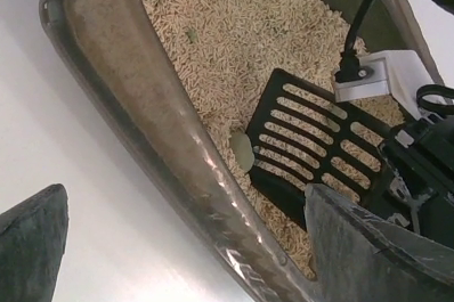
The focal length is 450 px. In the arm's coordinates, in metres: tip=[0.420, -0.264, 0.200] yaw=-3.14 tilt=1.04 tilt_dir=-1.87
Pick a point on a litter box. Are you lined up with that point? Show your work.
Litter box: pixel (98, 25)
Spot straight below the gripper: (70, 187)
Gap right in the picture ≈ -0.005 m (measured in the arm's xy plane; from this camera angle, the point appears right of the landing spot)
Gap up in the picture ≈ 0.088 m
Picture right, in the arm's axes = (cos(yaw), sin(yaw)) = (cos(-3.14), sin(-3.14)) = (-1.000, -0.002)
Picture up, in the arm's axes = (-sin(yaw), cos(yaw)) = (0.002, -1.000)
Move = gap right · picture right + gap up · picture up = -0.005 · (-1.000, -0.002) + 0.088 · (0.002, -1.000) = (0.005, -0.088) m
New position = tip + move = (0.420, -0.264) + (0.005, -0.088) = (0.425, -0.352) m
Length of the move = √(0.005² + (-0.088)²) = 0.088 m
Lined up (within 0.02 m)? 0.088 ≥ 0.02, so no
